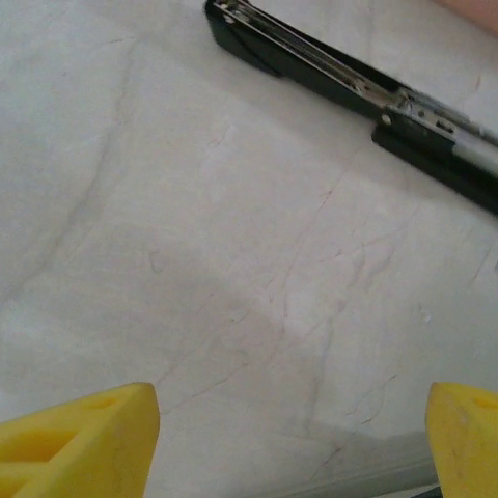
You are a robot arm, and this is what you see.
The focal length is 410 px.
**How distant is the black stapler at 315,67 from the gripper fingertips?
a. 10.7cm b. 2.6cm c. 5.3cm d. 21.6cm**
d. 21.6cm

